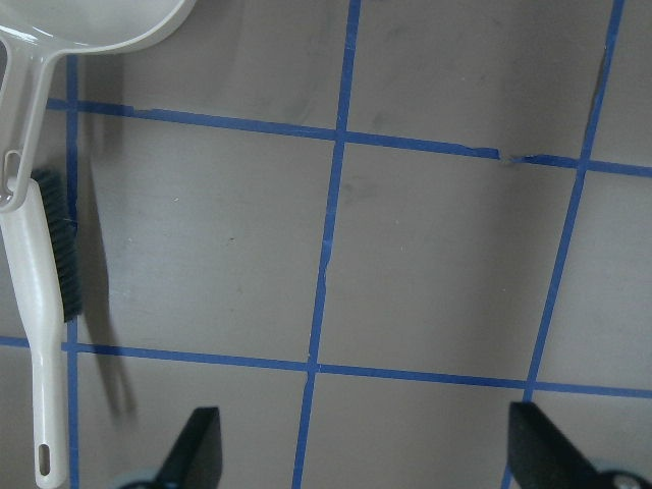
I'm wondering how far the spot at pixel (340, 48) is from the spot at pixel (454, 218). Measure in centimetres. No need to be exact. Tell me briefly. Around 19 centimetres, point to point.
is the spot at pixel (164, 264) further away than 30 centimetres from cam
Answer yes or no. yes
What's the camera depth reading for the spot at pixel (454, 218)? Measure in centimetres. No need to be exact. Answer in a sentence. The depth is 46 centimetres.
i need the depth for the spot at pixel (501, 152)
Measure in centimetres. No need to be exact. Tell me briefly. About 45 centimetres.
What depth does the camera see the spot at pixel (188, 149) at? Measure in centimetres. No need to be exact. Tell me briefly. Around 44 centimetres.
How far away does the spot at pixel (504, 175) sit from the point where this was shot? Measure in centimetres. No need to be exact. Answer in a sentence. It's roughly 45 centimetres from the lens.
